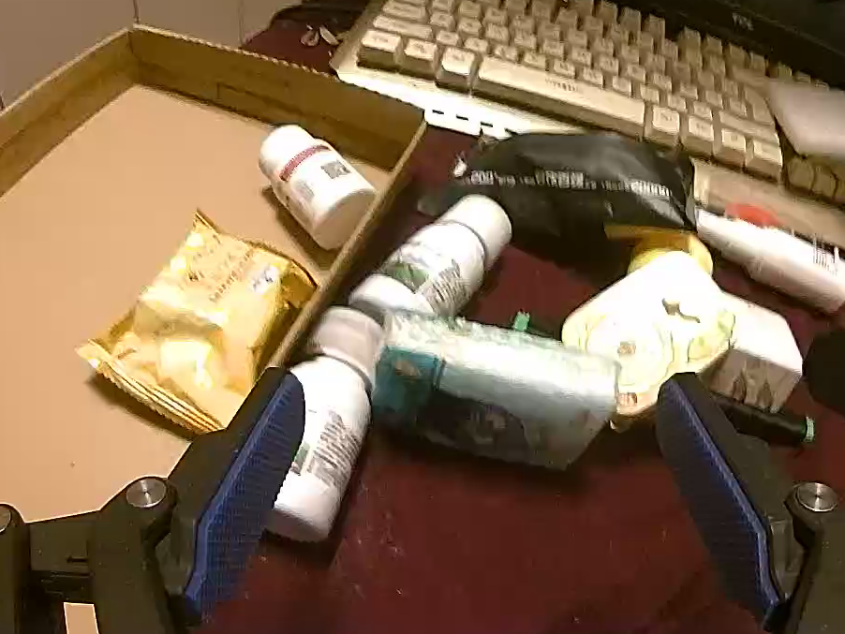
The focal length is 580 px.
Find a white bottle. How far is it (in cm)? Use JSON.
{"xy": [436, 271], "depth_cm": 21.7}
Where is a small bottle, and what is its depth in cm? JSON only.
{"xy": [321, 190], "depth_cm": 23.1}
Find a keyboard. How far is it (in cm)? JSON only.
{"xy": [497, 55], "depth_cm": 34.9}
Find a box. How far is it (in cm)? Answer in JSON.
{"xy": [758, 372], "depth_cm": 21.3}
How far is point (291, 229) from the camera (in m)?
0.255
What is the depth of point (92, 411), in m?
0.173
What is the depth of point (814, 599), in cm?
5.2
